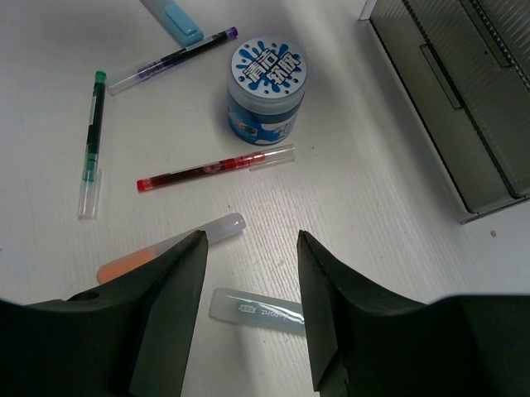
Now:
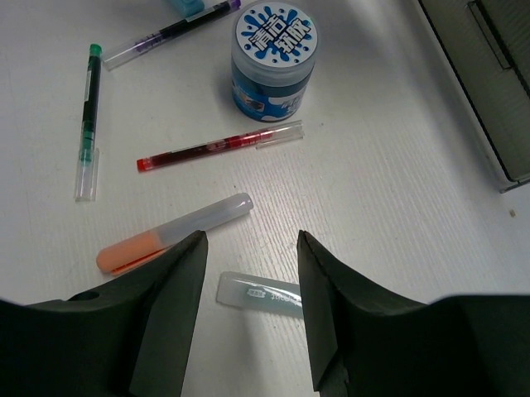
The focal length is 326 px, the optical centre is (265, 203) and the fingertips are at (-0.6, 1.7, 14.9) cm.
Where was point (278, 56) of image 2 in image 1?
[270, 88]
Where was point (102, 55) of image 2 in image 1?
[106, 82]
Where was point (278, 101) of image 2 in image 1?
[271, 127]
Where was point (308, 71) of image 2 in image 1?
[298, 101]
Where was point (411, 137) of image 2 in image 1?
[397, 161]
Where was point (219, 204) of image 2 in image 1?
[213, 223]
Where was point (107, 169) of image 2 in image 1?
[108, 189]
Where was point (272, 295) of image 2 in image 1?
[262, 311]
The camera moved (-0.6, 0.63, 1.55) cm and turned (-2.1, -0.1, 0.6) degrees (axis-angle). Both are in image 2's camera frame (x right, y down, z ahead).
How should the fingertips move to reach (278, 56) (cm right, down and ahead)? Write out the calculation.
In image 1: (270, 88)
Lens distortion: small
Corrected for the turn = (270, 88) rotated by (2.1, 0.1, -0.6) degrees = (269, 74)
Shift in y = 74 − 56 = 18 px
Pixels from centre = 74 − 203 = -129 px
Depth = (focal length × move down − pixels from centre × move ahead) / shift = (326 × 0.63 − (-129) × 1.55) / 18 = (205.38 − (-199.95)) / 18 = 405.33 / 18 = 22.5 cm
Right of the camera = (x − centre x) × depth / focal length = (278 − 265) × 22.5 / 326 = 0.9 cm
Down from the camera = (y − centre y) × depth / focal length = (56 − 203) × 22.5 / 326 = -10.1 cm
Offset = (right, down, depth) − fingertips = (0.9, -10.1, 22.5) − (-0.6, 1.7, 14.9) = (1.5, -11.8, 7.6) cm
Between the fingers? no
